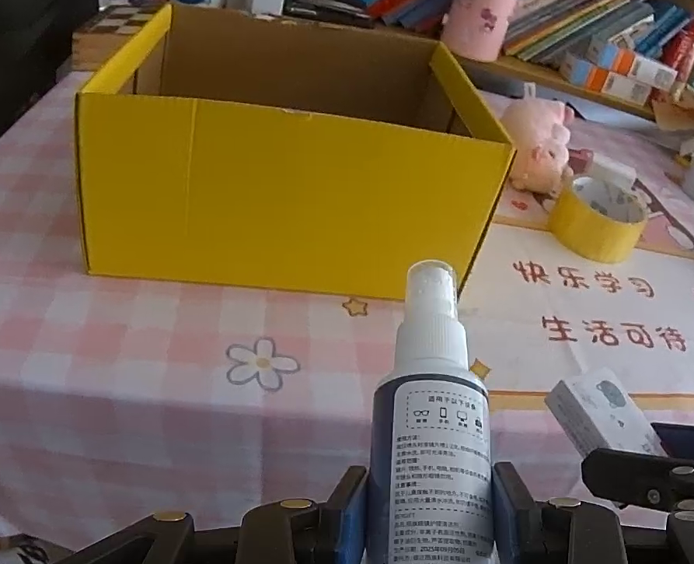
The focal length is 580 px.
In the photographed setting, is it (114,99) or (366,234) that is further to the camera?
(366,234)

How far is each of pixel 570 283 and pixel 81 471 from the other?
36.2cm

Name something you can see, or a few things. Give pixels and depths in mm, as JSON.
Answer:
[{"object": "spray bottle", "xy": [434, 478], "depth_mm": 123}]

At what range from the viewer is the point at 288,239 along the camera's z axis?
0.325 metres

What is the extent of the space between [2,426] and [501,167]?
0.309 meters

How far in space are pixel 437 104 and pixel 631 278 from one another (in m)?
0.217

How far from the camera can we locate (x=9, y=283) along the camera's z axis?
308 mm

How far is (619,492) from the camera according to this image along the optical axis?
16.8 cm

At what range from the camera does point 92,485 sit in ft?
1.000

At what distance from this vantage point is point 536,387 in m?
0.324

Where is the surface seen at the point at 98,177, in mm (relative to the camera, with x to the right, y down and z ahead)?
(-136, -58, 292)

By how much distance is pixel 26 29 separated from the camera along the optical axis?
55.6 centimetres

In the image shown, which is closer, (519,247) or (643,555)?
(643,555)

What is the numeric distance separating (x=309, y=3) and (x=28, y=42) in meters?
0.372

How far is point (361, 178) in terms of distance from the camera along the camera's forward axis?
0.995 ft

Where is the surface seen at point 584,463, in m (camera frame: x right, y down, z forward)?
(0.083, 0.064, 0.185)

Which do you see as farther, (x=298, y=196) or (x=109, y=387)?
(x=298, y=196)

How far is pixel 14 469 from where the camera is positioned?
0.300 metres
